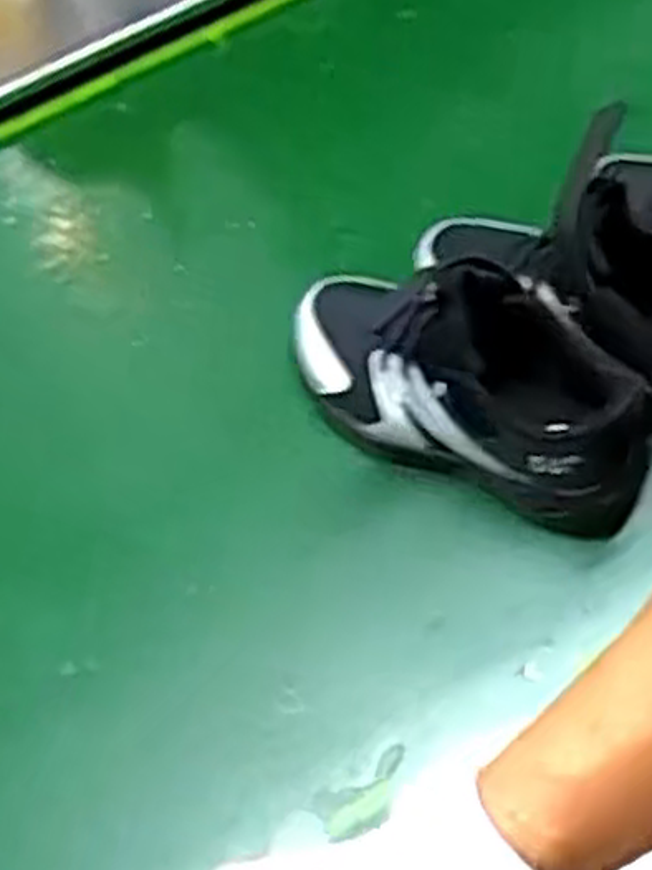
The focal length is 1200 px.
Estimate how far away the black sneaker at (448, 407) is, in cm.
65.5
